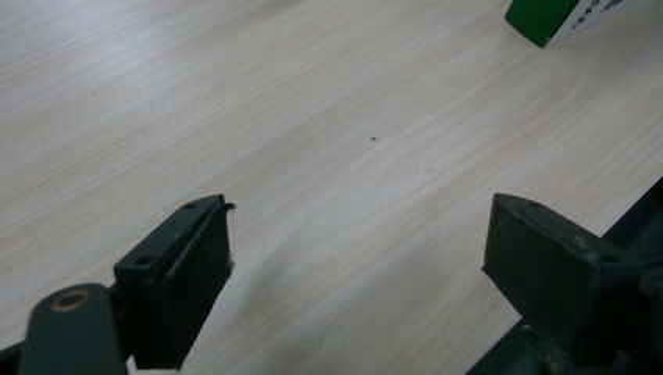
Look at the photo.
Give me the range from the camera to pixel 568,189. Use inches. roughly 5 inches
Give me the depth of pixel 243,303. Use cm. roughly 12 centimetres
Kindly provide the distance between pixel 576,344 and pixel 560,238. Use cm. roughly 2 centimetres
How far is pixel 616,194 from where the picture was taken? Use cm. roughly 13 centimetres
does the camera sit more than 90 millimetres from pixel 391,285 yes
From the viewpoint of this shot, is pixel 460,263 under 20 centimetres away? yes
